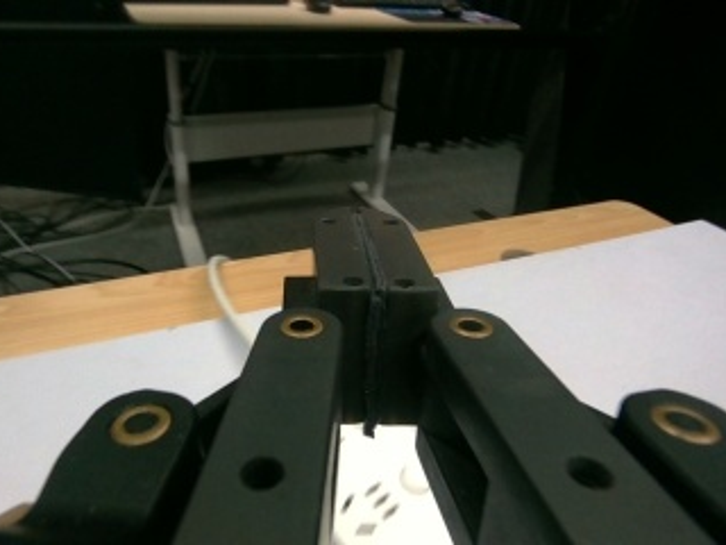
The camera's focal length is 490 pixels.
Input: Estimate depth: the spot at pixel column 10, row 453.
1. 0.249m
2. 0.381m
Output: 1
Input: Estimate the depth separation of the spot at pixel column 302, row 48 relative to the spot at pixel column 89, row 355.
1. 1.114m
2. 0.679m
Output: 2
Input: whats closer to the camera the spot at pixel column 364, row 26 or the spot at pixel column 384, row 126
1. the spot at pixel column 384, row 126
2. the spot at pixel column 364, row 26
Output: 2
Input: Give me the direct distance from the spot at pixel column 55, row 151 to the spot at pixel column 60, row 85.
1. 0.240m
2. 0.509m
Output: 1
Input: Along the viewing direction, how far away is the spot at pixel column 55, row 151?
1. 2.593m
2. 4.042m
3. 6.302m
4. 1.663m
Output: 4
Input: From the camera, how far is the spot at pixel column 60, row 85?
1. 1.547m
2. 2.713m
3. 4.759m
4. 0.882m
Output: 1
Input: Measure the spot at pixel column 302, row 48 to the spot at pixel column 384, row 126, straight line.
1. 0.433m
2. 0.917m
3. 1.943m
Output: 2
